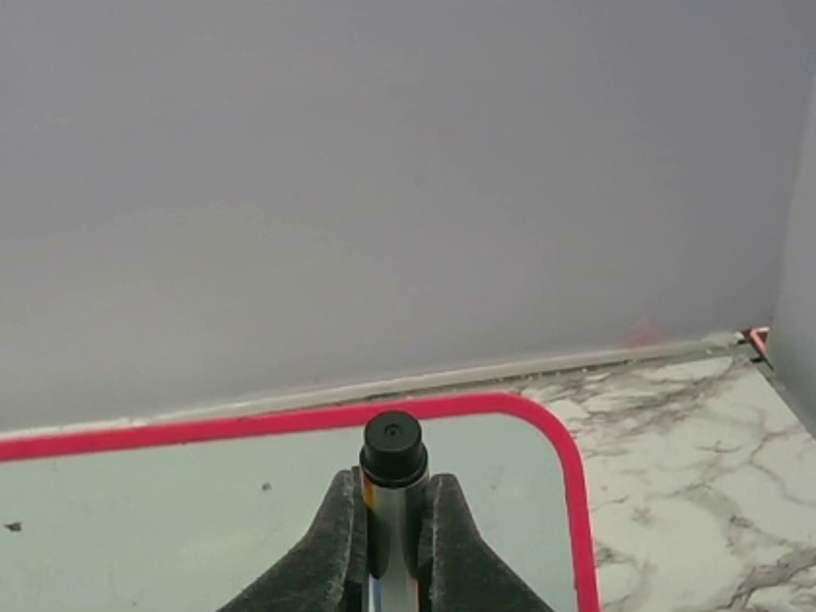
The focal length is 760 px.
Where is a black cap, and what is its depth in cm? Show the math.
Pixel: (391, 455)
Edges: (393, 410), (393, 486)
Apparent size = 486 - 410 = 76 px
Actual size ≈ 1.2 cm
Depth = focal length · actual size / apparent size = 760 · 1.2 / 76 = 12.0 cm
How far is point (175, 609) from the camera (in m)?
0.201
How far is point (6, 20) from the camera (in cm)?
46.6
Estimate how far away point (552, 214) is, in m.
0.587
